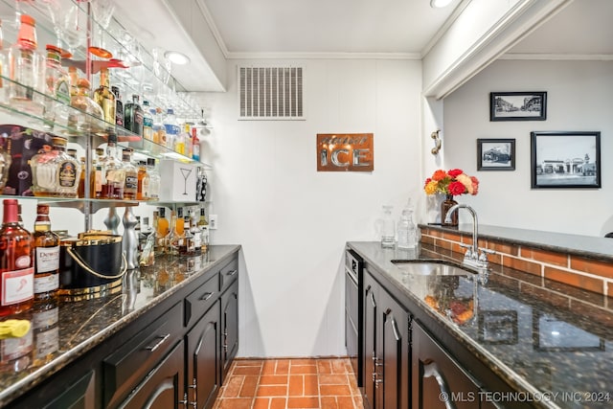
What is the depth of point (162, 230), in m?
2.04
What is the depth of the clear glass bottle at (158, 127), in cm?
176.5
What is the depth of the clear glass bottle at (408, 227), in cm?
224.2
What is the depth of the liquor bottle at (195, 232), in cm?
208.4
